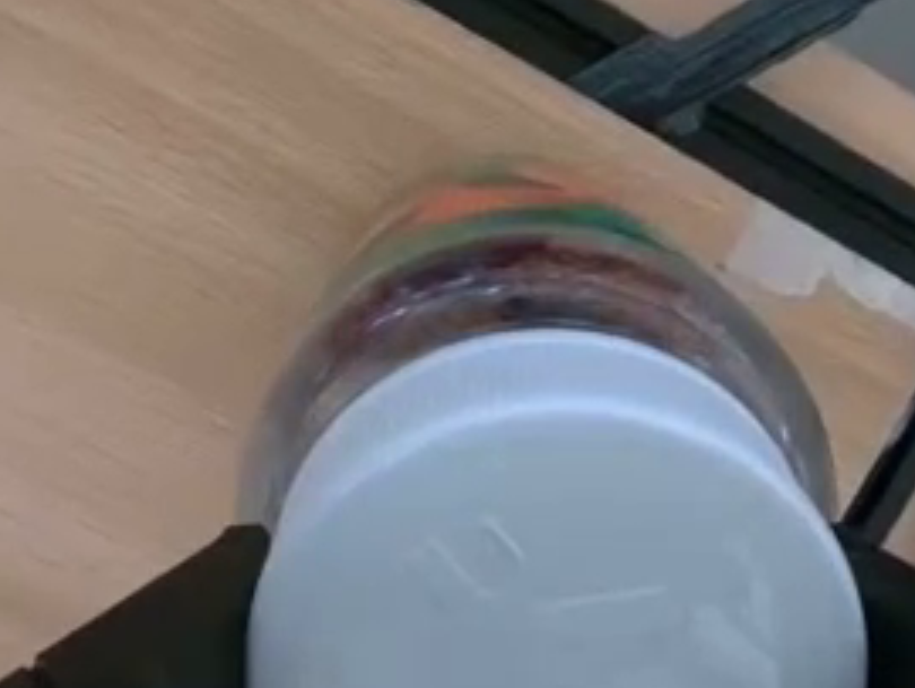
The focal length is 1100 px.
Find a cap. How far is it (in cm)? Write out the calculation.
Position in the image: (560, 621)
Edge pixels: (252, 635), (862, 635)
Span in the image = 862 - 252 = 610 px
Physical span ≈ 4.8 cm
Distance from the camera = focal length * physical span / span in the image = 1100 * 4.8 / 610 = 8.7 cm
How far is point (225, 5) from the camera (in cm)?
19.8
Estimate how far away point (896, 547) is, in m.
0.259
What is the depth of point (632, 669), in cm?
8.7
